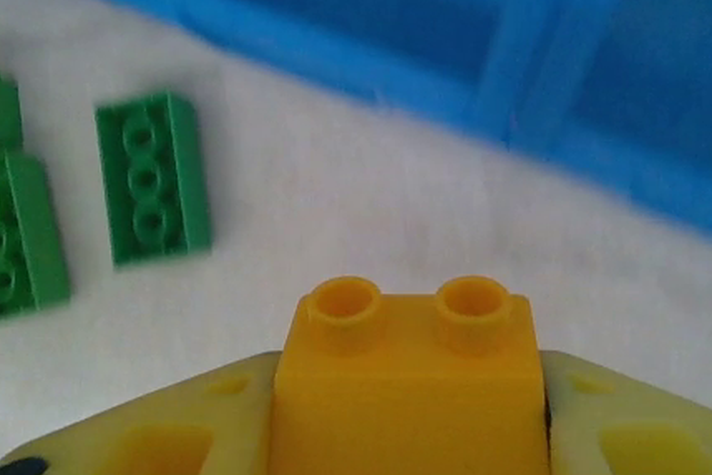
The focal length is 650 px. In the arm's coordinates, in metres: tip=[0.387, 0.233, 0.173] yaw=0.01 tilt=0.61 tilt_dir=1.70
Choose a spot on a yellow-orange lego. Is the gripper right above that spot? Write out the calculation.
Yellow-orange lego: pixel (407, 396)
Spot straight below the gripper: (406, 389)
Offset right in the picture ≈ 0.002 m
Offset up in the picture ≈ 0.003 m
Picture right, in the arm's axes = (cos(yaw), sin(yaw)) = (cos(0.01), sin(0.01)) = (1.000, 0.010)
Picture up, in the arm's axes = (-sin(yaw), cos(yaw)) = (-0.010, 1.000)
Move = offset right × picture right + offset up × picture up = 0.002 × (1.000, 0.010) + 0.003 × (-0.010, 1.000) = (0.002, 0.003) m
New position = tip + move = (0.387, 0.233) + (0.002, 0.003) = (0.389, 0.236) m
Distance to move = √(0.002² + 0.003²) = 0.004 m
Lined up (within 0.02 m)? 0.004 < 0.02, so yes
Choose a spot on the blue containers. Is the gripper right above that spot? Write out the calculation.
Blue containers: pixel (551, 63)
Spot straight below the gripper: (406, 389)
Offset right in the picture ≈ 0.033 m
Offset up in the picture ≈ 0.064 m
Picture right, in the arm's axes = (cos(yaw), sin(yaw)) = (cos(0.01), sin(0.01)) = (1.000, 0.010)
Picture up, in the arm's axes = (-sin(yaw), cos(yaw)) = (-0.010, 1.000)
Move = offset right × picture right + offset up × picture up = 0.033 × (1.000, 0.010) + 0.064 × (-0.010, 1.000) = (0.032, 0.064) m
New position = tip + move = (0.387, 0.233) + (0.032, 0.064) = (0.419, 0.297) m
Distance to move = √(0.032² + 0.064²) = 0.072 m
Lined up (within 0.02 m)? 0.072 ≥ 0.02, so no
